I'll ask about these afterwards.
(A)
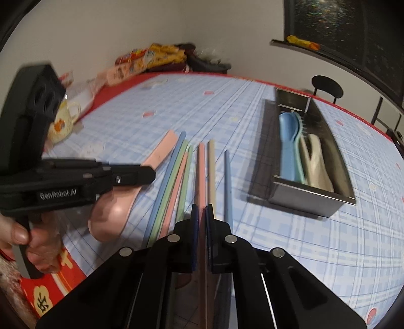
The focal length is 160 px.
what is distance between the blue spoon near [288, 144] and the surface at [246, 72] 1160 mm or so.
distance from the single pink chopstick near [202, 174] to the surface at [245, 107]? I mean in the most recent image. Estimated: 205 mm.
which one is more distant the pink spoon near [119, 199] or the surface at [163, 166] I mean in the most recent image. The surface at [163, 166] is deeper.
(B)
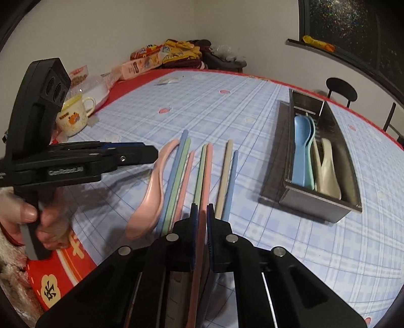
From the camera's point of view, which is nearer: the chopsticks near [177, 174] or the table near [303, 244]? The table.
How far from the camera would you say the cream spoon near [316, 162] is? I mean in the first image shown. Close to 161 mm.
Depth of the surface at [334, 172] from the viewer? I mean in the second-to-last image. Approximately 137 mm.
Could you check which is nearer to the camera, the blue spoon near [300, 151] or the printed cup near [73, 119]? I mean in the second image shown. It's the blue spoon.
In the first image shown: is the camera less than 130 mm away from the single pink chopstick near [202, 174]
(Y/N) N
